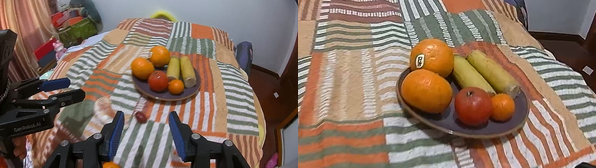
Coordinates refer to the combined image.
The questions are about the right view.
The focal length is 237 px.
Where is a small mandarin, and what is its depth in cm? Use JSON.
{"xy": [503, 106], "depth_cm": 30.0}
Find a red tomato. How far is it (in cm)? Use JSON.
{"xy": [473, 106], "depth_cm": 27.7}
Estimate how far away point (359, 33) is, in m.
0.453
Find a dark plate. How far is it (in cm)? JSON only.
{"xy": [519, 117], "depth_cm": 31.0}
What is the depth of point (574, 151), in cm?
30.2
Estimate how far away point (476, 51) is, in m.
0.378
